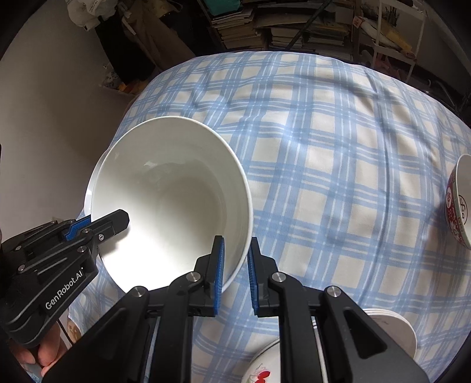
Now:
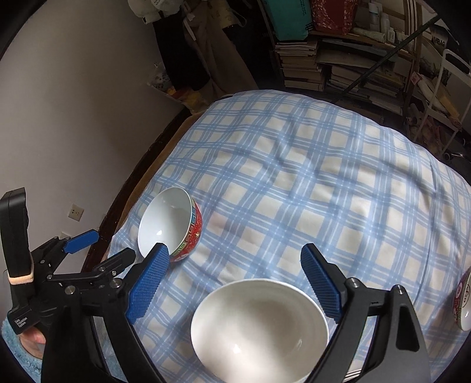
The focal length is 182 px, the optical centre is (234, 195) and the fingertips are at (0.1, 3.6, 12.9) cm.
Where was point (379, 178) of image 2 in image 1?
[297, 91]
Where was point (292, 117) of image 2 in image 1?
[208, 68]
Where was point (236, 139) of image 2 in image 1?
[160, 100]
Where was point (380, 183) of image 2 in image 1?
[299, 94]
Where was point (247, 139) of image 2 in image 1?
[168, 97]
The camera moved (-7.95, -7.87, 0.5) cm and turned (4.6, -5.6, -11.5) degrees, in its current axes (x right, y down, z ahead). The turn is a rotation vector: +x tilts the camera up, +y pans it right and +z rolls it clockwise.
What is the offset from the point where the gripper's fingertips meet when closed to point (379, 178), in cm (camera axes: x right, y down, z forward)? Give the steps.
In image 1: (297, 91)
Lens distortion: too large to triangulate
Depth ~ 20.0 cm
Right of the camera ~ 20.8 cm
Down from the camera ~ -2.5 cm
Offset = (right, down, depth) - fingertips = (20.8, -2.5, 20.0) - (0.1, 3.6, 12.9) = (20.7, -6.1, 7.1) cm
Between the fingers? no
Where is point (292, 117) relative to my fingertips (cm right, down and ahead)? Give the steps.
In image 1: (208, 68)
Lens distortion: too large to triangulate
Depth ~ 29.8 cm
Right of the camera ~ 10.5 cm
Down from the camera ~ -14.3 cm
Offset = (right, down, depth) - fingertips = (10.5, -14.3, 29.8) - (0.1, 3.6, 12.9) = (10.4, -17.9, 16.9) cm
Between the fingers? no
